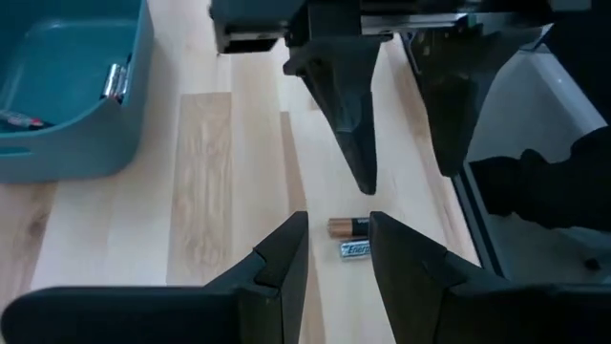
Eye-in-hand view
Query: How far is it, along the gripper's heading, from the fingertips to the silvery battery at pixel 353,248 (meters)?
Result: 0.097 m.
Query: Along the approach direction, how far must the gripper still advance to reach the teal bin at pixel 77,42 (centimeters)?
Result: 22.9 cm.
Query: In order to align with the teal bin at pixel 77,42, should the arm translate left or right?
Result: Left.
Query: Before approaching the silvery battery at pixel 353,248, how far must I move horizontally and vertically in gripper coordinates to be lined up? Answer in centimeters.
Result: Right by 2.2 cm and down by 7.2 cm.
